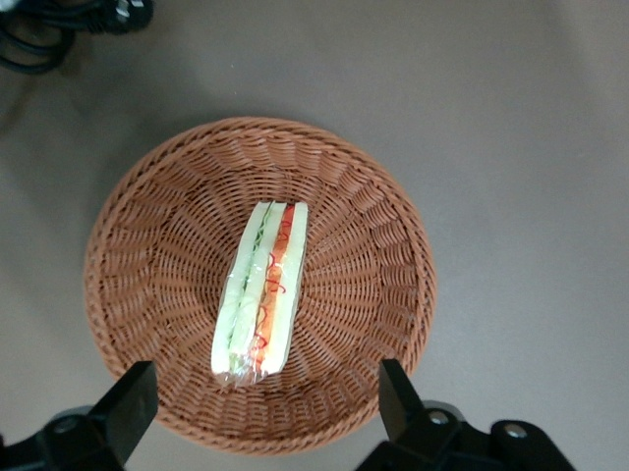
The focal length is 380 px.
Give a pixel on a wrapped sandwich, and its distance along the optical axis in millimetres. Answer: [262, 293], 277 millimeters
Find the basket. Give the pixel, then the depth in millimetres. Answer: [378, 246], 356 millimeters
